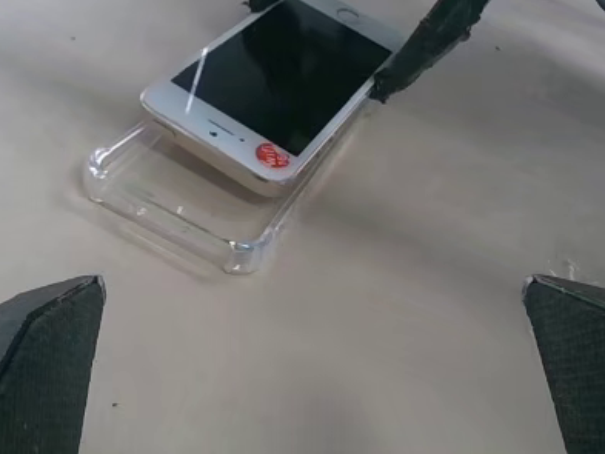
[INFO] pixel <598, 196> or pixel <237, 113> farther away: pixel <598, 196>
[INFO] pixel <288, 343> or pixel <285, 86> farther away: pixel <285, 86>
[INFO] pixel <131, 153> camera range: 19.2 cm
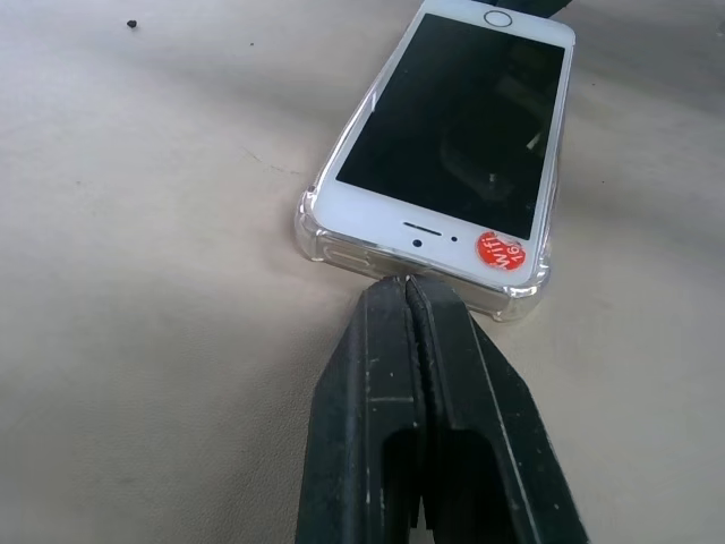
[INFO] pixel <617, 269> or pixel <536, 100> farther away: pixel <536, 100>
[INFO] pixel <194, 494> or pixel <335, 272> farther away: pixel <335, 272>
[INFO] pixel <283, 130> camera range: 13.6 cm
